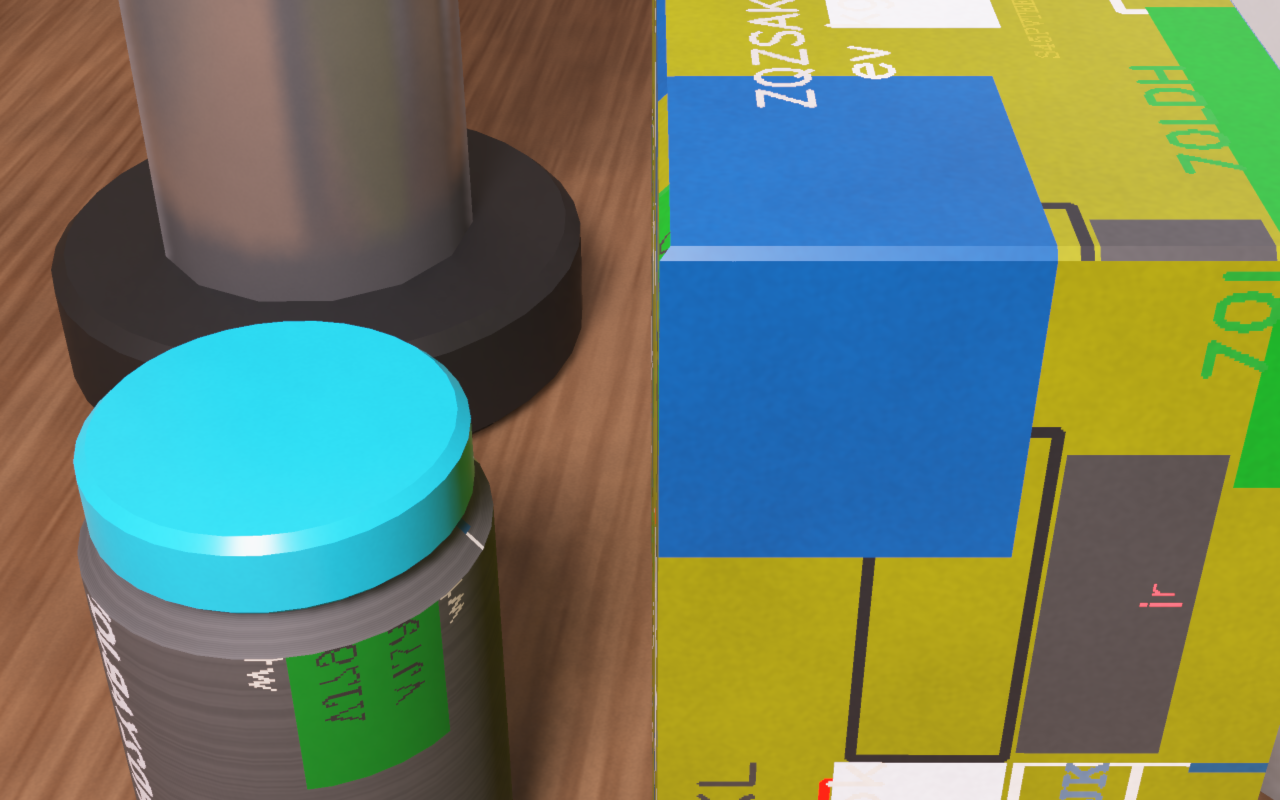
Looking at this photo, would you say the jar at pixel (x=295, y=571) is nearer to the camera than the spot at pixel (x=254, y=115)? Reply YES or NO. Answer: YES
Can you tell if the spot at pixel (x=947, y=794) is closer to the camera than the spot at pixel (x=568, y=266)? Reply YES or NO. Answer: YES
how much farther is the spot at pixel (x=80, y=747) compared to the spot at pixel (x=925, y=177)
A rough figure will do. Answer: 230 millimetres
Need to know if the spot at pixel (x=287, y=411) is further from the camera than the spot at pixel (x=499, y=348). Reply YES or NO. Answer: NO
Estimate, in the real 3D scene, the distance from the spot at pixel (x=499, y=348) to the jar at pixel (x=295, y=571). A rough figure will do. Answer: 192 millimetres
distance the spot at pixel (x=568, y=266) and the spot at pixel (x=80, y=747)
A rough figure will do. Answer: 178 millimetres
